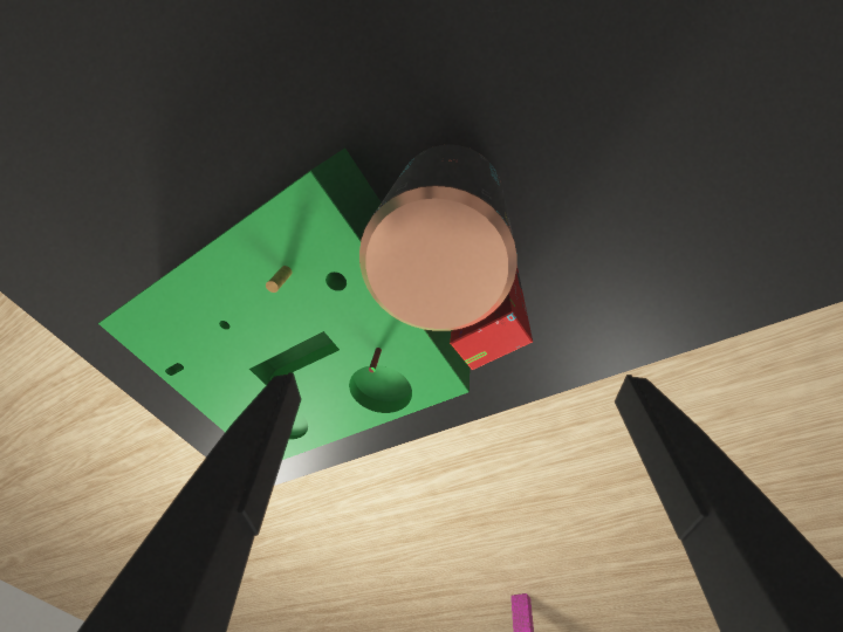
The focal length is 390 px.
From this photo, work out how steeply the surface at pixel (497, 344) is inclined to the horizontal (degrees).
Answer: 0
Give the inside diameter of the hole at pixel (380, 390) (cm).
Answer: 4.7
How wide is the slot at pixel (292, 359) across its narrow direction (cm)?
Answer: 1.8
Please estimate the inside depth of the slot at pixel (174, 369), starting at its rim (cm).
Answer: 0.7
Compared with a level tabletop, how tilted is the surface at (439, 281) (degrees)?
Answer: 0
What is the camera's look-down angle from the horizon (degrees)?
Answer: 57
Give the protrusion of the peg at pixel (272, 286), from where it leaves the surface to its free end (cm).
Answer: 2.0
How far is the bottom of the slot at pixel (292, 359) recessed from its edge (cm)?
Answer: 1.8
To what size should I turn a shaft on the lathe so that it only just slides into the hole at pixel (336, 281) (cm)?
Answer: 1.3
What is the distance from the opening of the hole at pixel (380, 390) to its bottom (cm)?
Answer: 1.2
